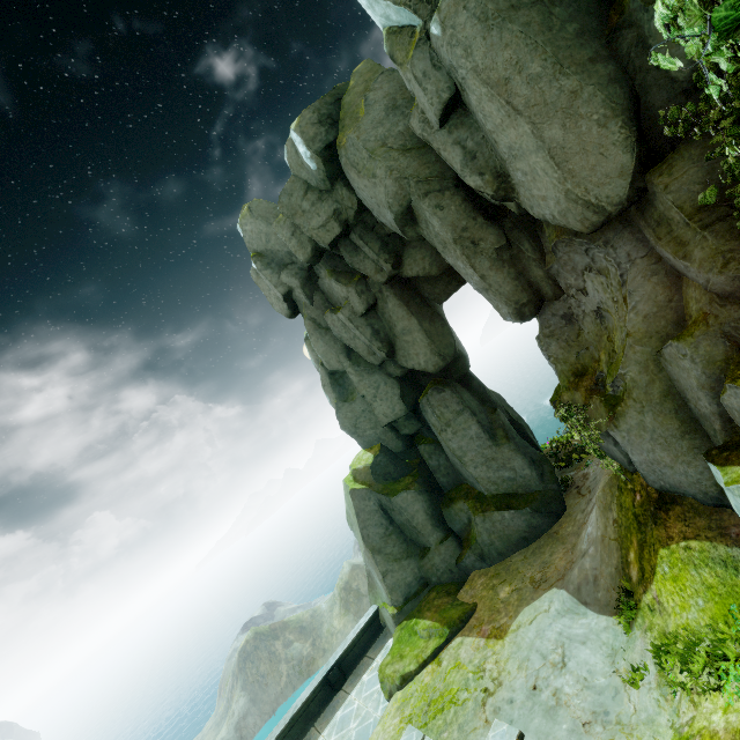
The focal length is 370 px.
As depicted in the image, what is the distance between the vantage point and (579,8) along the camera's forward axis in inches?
239

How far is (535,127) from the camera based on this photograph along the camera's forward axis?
21.4 feet

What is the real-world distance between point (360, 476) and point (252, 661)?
41.5 metres

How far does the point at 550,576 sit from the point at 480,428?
556 centimetres

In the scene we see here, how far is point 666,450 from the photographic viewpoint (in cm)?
722

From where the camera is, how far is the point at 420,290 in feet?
49.6

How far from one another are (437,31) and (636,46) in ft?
10.6

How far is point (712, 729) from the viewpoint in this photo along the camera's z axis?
17.8 ft

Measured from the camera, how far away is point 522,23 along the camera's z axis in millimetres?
5984

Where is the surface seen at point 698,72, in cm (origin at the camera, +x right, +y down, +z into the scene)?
(470, -425, 529)

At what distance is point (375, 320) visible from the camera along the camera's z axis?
51.5 ft

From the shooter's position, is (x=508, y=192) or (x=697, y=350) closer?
(x=697, y=350)

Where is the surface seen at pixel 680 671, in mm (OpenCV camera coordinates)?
(5405, 5244, 6441)

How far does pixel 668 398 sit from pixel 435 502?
37.0ft

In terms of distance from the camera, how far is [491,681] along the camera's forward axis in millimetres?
9602

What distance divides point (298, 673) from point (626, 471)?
159ft

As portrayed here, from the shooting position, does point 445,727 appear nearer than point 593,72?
No

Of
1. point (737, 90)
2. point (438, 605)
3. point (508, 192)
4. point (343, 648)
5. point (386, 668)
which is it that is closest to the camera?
point (737, 90)

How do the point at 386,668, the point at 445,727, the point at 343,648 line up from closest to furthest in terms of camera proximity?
the point at 445,727, the point at 386,668, the point at 343,648

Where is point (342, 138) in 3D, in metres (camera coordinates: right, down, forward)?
(-0.81, -6.94, 11.08)

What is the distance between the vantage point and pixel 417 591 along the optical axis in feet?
51.2

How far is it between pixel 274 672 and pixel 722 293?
2133 inches
